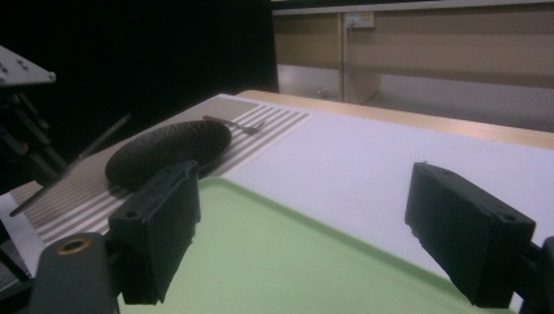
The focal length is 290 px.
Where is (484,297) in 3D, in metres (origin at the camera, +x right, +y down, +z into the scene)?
(0.054, 0.037, 0.073)

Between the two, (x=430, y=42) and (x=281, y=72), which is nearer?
(x=430, y=42)

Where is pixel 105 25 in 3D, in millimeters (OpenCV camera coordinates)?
(-427, -327, 702)

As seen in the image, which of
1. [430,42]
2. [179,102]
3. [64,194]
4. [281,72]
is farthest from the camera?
[281,72]

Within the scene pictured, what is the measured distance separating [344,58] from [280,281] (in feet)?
3.781

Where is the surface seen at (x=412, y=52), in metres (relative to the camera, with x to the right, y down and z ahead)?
(0.517, -0.395, 1.077)

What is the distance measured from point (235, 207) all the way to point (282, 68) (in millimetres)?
1213

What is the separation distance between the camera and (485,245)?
0.234ft

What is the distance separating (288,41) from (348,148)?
1052mm

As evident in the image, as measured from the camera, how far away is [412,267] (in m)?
0.256

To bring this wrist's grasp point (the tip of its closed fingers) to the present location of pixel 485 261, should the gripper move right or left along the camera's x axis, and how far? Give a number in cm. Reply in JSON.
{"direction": "right", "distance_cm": 4.4}

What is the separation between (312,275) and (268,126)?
0.339m

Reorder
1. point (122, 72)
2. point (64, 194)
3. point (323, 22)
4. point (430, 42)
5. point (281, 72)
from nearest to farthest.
point (64, 194), point (122, 72), point (430, 42), point (323, 22), point (281, 72)

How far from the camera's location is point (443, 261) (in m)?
0.086

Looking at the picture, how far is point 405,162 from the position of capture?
40.4cm

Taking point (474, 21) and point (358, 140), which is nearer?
point (358, 140)

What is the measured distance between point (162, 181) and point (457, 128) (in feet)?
1.802

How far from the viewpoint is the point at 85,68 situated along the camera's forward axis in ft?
2.256

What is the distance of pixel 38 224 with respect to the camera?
0.389 metres

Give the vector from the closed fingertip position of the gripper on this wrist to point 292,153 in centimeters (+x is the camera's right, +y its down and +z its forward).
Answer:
(1.6, -1.1, 35.0)

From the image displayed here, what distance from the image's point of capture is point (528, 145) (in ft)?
1.332

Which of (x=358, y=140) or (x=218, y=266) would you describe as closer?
(x=218, y=266)

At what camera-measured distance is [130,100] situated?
2.553 ft

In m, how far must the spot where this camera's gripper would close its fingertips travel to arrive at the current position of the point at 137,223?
0.065

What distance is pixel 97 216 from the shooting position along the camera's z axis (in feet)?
1.269

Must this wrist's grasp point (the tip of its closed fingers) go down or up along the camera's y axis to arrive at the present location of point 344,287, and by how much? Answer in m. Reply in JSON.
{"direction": "down", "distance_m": 0.111}

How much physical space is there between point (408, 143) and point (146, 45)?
73.1 cm
